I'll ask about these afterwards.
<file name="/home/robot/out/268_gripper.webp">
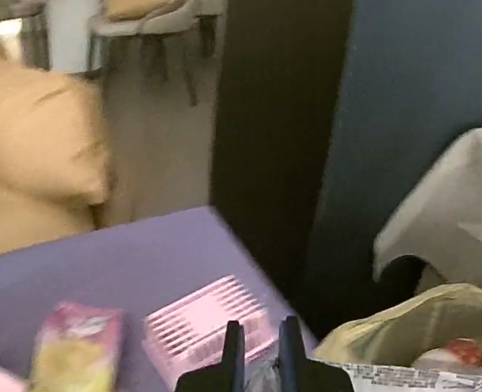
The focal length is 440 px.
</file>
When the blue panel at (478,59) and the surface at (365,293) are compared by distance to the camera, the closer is the blue panel at (478,59).
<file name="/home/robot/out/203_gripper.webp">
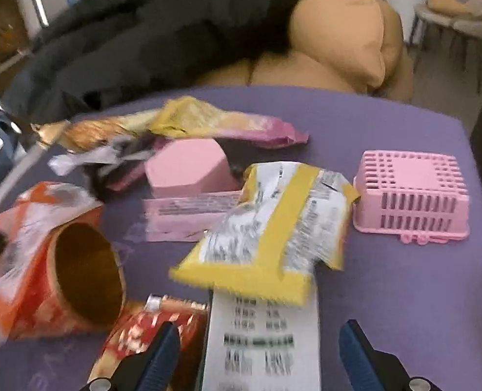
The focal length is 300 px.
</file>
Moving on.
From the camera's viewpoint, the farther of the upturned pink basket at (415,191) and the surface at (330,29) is the surface at (330,29).
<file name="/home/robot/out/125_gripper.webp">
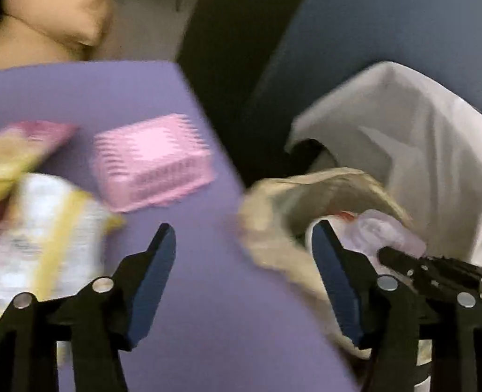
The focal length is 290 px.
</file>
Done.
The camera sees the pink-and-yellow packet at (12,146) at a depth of sixteen centimetres.
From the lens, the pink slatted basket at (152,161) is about nineteen centimetres away.
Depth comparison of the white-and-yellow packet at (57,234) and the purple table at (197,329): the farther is the purple table.
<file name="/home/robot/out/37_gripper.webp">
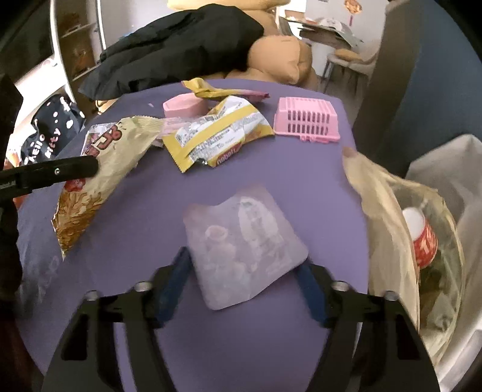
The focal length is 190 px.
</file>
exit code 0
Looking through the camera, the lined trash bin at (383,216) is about eleven centimetres away.
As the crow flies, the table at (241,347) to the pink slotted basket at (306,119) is twenty-two centimetres.
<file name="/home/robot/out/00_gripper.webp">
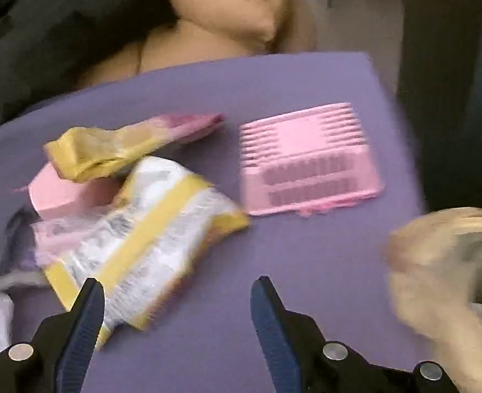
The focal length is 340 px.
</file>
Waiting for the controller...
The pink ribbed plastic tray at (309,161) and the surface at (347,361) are twelve centimetres apart.
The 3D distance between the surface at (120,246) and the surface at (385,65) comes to one hundred forty-five centimetres.
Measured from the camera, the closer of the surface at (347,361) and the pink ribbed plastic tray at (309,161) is the surface at (347,361).
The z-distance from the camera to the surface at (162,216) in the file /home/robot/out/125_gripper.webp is twenty-one centimetres.
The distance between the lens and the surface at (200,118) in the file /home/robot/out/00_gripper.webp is twenty-four centimetres.
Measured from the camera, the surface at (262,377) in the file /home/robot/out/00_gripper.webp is fourteen centimetres away.
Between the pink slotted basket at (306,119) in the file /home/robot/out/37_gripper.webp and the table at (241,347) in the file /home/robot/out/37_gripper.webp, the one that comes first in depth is the table.
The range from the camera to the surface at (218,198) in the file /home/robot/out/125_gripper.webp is twenty-three centimetres.
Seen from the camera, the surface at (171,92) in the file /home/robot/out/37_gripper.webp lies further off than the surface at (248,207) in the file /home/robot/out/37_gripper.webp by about nineteen centimetres.
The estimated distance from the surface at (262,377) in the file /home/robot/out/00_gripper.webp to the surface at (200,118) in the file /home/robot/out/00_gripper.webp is eighteen centimetres.
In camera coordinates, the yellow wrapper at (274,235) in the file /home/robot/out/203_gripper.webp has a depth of fourteen centimetres.
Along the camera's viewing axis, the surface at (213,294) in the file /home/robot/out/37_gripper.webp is eleven centimetres out.
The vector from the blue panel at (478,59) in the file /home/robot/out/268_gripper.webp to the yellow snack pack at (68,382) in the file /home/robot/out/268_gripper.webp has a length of forty-eight centimetres.
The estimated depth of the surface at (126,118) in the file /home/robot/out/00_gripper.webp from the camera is thirty-one centimetres.
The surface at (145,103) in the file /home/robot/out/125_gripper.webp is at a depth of twenty-seven centimetres.
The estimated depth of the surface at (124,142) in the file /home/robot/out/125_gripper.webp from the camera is nineteen centimetres.
